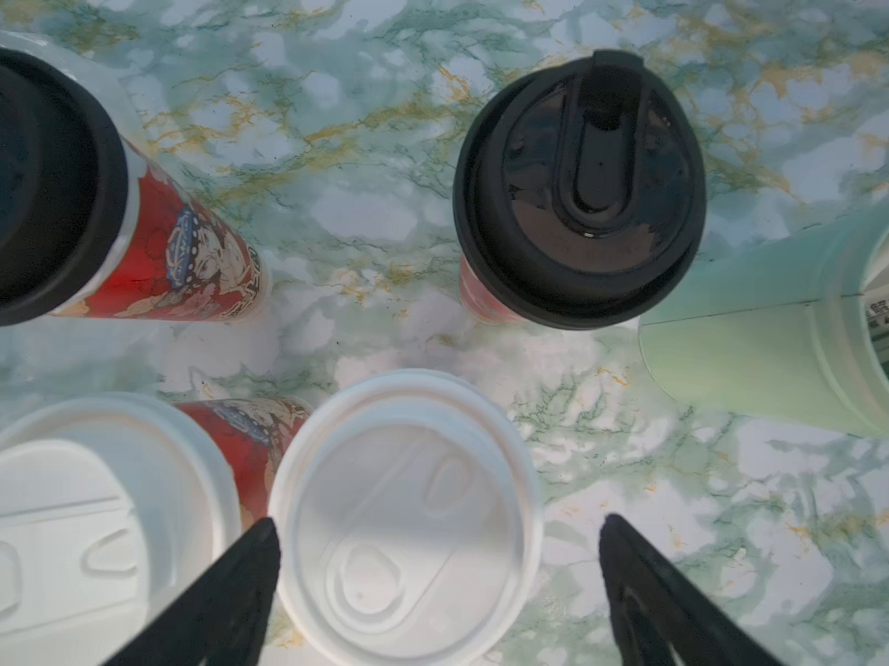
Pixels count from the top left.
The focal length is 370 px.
Seen from the reverse side of a transparent slide of this photo, which side of the pale green cup at pixel 754,338 is the white-lidded cup at pixel 405,493 on: left or right?
right
Scanning the image like a line of English text, which would you come to first, the white-lidded cup at pixel 405,493 or the pale green cup at pixel 754,338?
the white-lidded cup
Suppose the pale green cup at pixel 754,338 and the white-lidded cup at pixel 405,493 were aligned directly in front of the lens, one behind the other. Which would hide the other, the pale green cup at pixel 754,338 or the white-lidded cup at pixel 405,493?
the white-lidded cup
